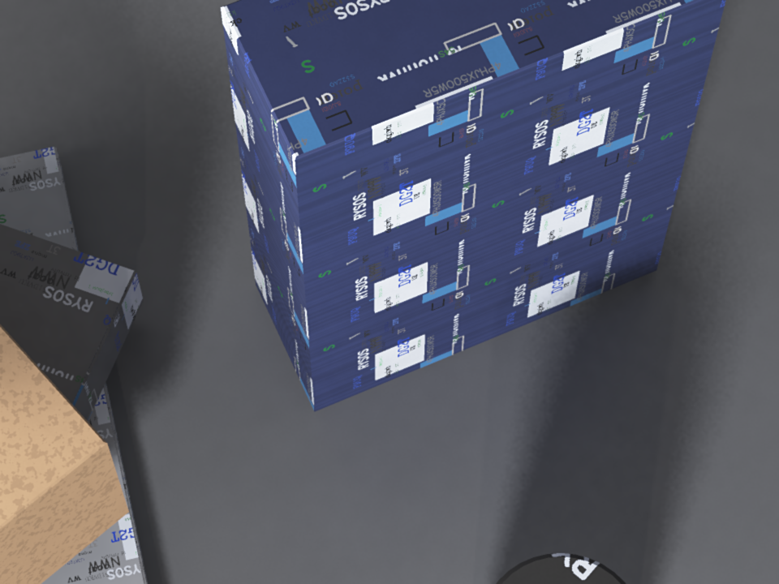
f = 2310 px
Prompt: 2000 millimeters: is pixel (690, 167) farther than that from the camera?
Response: No.

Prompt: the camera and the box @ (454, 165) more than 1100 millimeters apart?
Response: No.

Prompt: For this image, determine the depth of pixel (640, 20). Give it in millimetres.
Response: Roughly 771 millimeters.

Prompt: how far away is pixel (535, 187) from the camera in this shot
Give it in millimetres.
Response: Roughly 852 millimeters.

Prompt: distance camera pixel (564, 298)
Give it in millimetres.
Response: Roughly 966 millimeters.

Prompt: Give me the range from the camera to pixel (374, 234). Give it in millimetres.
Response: Roughly 828 millimeters.

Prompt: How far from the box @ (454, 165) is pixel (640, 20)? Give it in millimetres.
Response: Roughly 85 millimeters.

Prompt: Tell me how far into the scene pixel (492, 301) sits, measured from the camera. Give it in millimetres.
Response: Roughly 934 millimeters.

